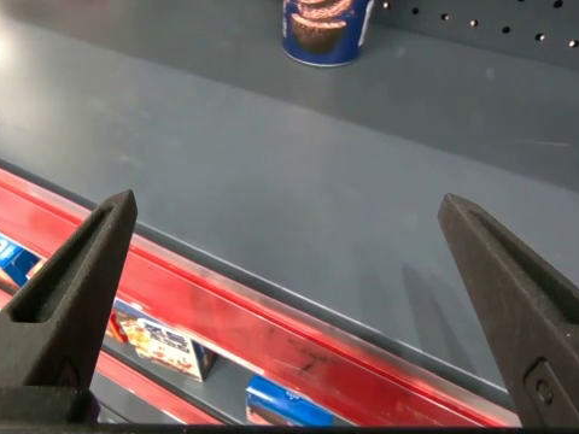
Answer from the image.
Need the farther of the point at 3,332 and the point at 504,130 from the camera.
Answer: point at 504,130
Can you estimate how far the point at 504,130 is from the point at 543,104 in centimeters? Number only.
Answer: 5.0
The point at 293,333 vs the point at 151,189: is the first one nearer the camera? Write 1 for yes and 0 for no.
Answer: 1
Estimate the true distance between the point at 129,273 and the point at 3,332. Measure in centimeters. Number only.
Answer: 15.1
